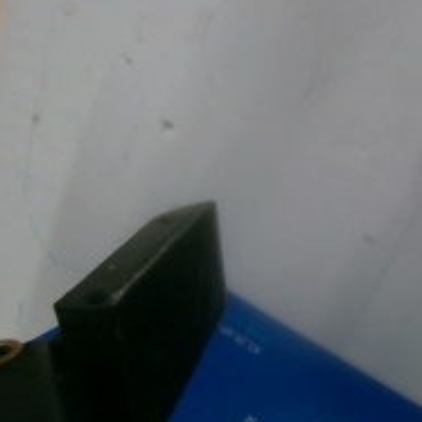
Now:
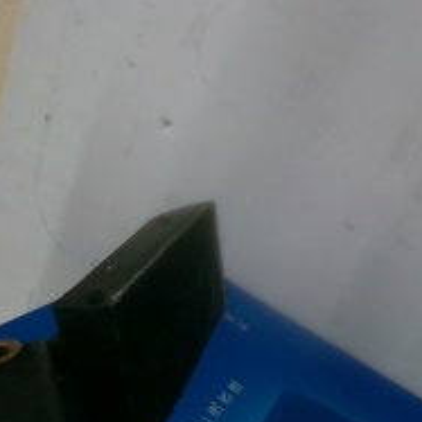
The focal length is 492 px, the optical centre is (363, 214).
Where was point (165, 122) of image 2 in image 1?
[166, 125]
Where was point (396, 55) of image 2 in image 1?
out of view
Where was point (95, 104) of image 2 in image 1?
[89, 104]
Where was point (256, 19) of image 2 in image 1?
[267, 12]
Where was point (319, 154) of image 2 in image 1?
[337, 162]
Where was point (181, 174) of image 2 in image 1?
[184, 181]
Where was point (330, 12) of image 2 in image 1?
[351, 5]
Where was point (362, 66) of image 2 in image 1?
[386, 66]
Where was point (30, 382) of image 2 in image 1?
on the gripper
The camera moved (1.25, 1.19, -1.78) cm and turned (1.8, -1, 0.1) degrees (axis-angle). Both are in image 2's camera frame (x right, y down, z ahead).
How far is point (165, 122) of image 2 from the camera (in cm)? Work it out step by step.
Same point in image 1: (166, 125)
Lens distortion: small
Corrected for the turn = (166, 125) rotated by (-1.8, 1, -0.1) degrees = (177, 142)
Shift in y = 142 - 122 = 20 px
Pixels from centre = 142 - 214 = -72 px
Depth = (focal length × move down - pixels from centre × move ahead) / shift = (492 × 1.19 - (-72) × (-1.78)) / 20 = (585.48 - 128.16) / 20 = 457.32 / 20 = 22.9 cm
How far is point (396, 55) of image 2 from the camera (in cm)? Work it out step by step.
Same point in image 1: out of view, so can't triangulate
Estimated depth ≈ 20.3 cm
